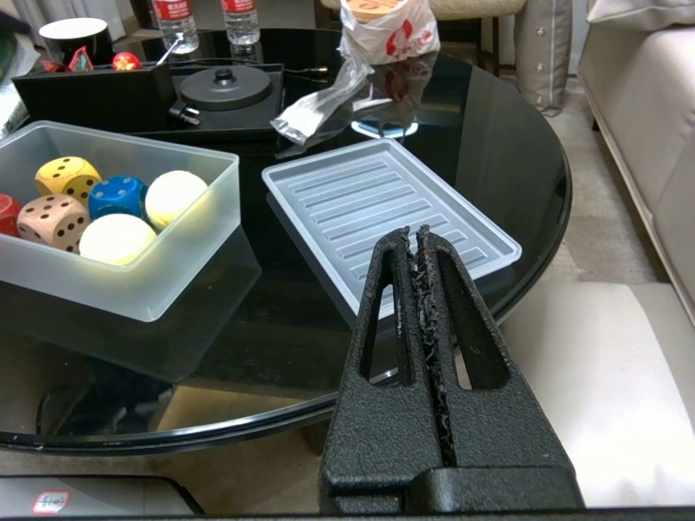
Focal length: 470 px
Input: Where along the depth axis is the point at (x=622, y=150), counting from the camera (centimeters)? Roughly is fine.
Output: About 110 cm
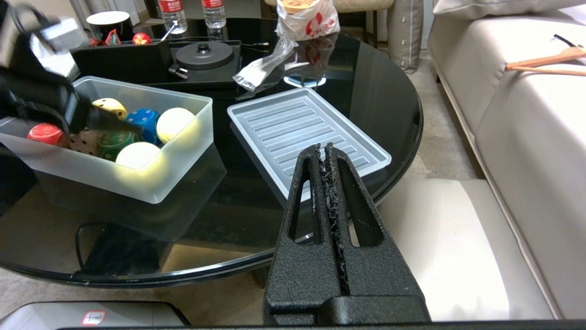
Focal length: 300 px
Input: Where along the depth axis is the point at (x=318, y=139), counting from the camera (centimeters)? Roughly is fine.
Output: About 52 cm
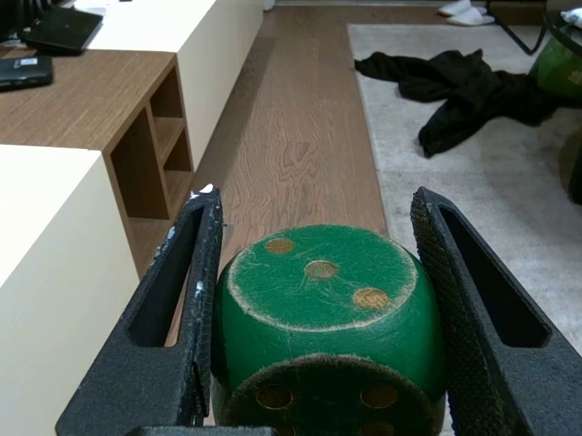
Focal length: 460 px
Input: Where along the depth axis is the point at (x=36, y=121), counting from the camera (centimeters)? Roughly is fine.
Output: About 70 cm
